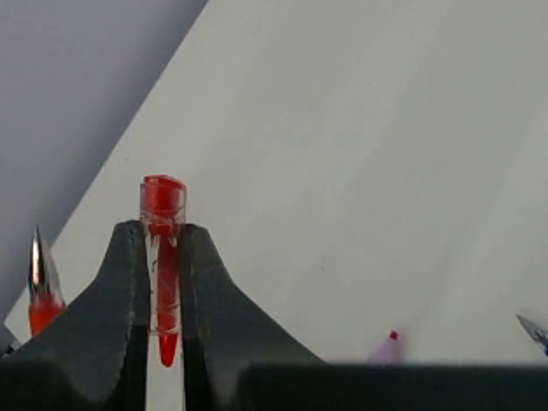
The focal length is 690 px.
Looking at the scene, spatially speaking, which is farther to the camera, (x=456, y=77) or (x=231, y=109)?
(x=231, y=109)

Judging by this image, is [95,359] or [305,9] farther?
[305,9]

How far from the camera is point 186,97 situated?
67.8 cm

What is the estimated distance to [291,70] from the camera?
61.4 centimetres

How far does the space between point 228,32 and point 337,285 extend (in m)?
0.316

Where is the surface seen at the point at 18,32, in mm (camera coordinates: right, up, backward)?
(-248, 169, -632)

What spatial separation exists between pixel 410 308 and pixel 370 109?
0.167 metres

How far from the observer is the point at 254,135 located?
603 mm

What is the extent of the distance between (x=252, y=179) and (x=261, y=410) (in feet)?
1.772

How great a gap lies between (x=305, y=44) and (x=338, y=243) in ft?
0.674

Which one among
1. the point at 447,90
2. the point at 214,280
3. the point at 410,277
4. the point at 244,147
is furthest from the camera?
the point at 244,147

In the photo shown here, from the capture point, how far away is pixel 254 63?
646mm

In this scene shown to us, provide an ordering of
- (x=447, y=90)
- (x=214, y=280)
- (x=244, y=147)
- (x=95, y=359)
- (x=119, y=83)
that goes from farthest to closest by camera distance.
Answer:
1. (x=119, y=83)
2. (x=244, y=147)
3. (x=447, y=90)
4. (x=214, y=280)
5. (x=95, y=359)

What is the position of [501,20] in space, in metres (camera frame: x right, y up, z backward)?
(0.165, 0.136, -0.519)

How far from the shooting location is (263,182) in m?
0.573

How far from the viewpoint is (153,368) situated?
54.9 cm

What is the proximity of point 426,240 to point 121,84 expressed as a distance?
15.82 inches

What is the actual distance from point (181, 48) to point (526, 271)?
1.421 ft

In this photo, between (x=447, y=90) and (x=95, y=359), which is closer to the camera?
(x=95, y=359)

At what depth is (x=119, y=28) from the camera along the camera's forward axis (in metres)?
0.710

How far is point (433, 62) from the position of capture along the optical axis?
21.07 inches

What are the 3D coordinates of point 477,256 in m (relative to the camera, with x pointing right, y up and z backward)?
(0.124, -0.031, -0.450)

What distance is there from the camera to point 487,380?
0.118ft
